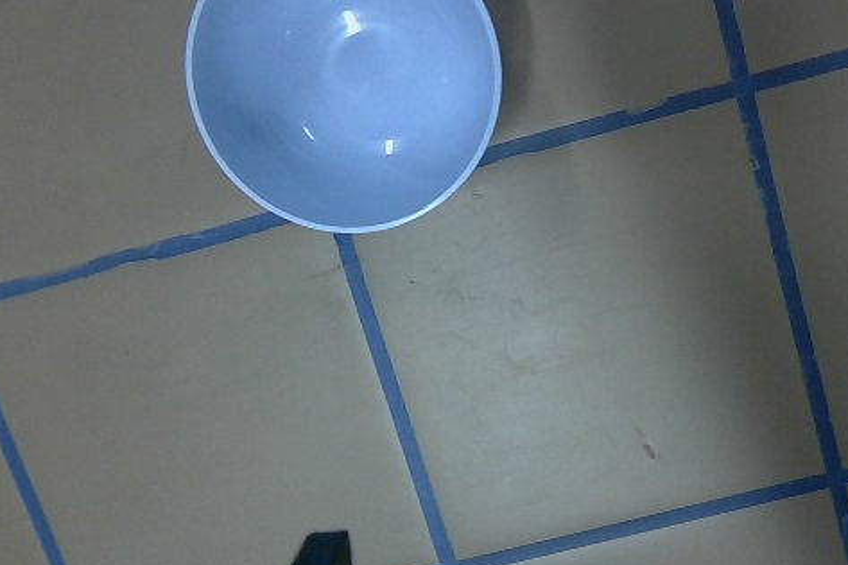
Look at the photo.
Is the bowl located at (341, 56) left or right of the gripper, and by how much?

Close to 0.120m left.

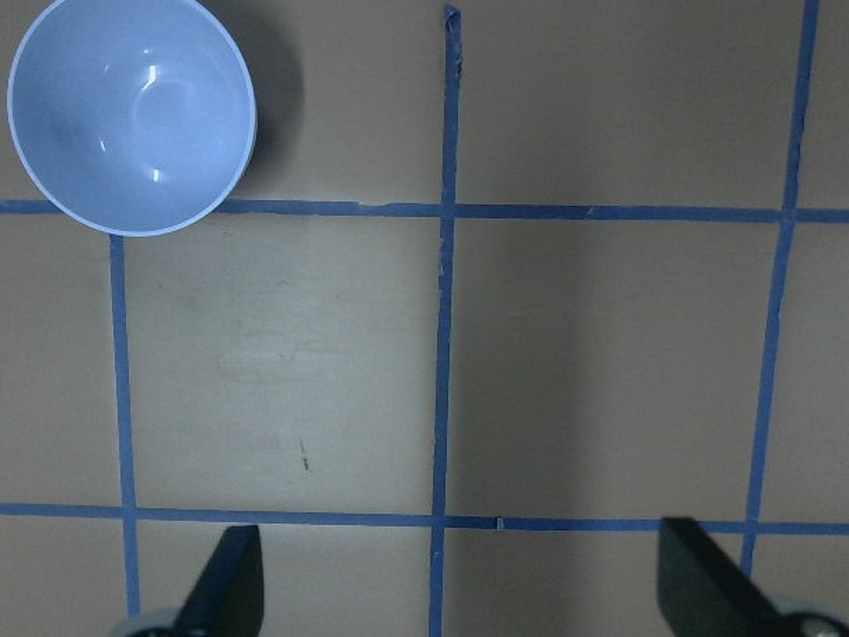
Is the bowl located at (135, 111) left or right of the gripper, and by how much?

Close to 0.200m left.

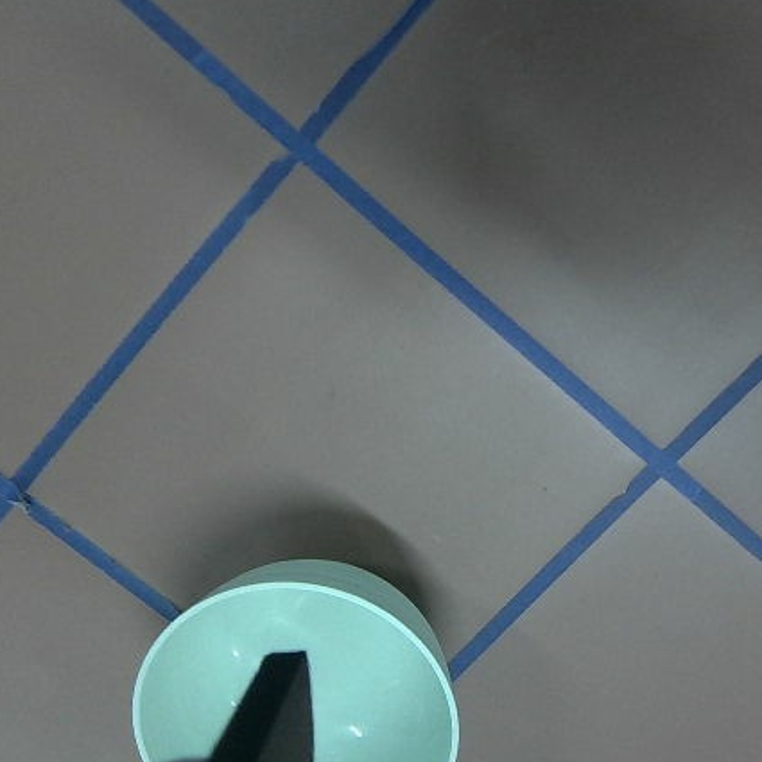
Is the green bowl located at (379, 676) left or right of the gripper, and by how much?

Close to 0.074m left.

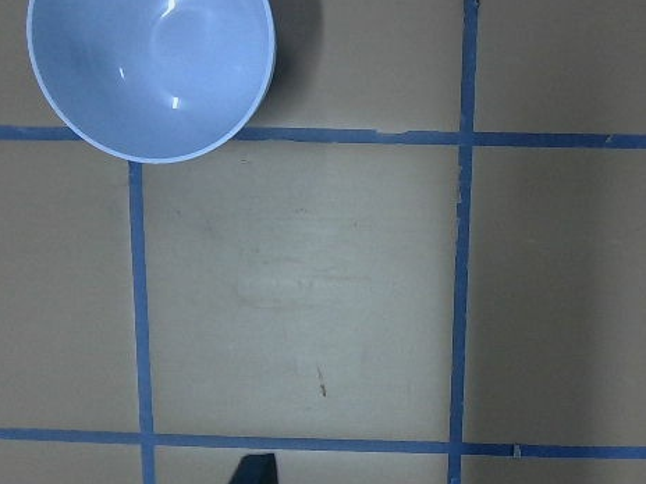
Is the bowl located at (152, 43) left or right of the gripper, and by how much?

Close to 0.200m left.

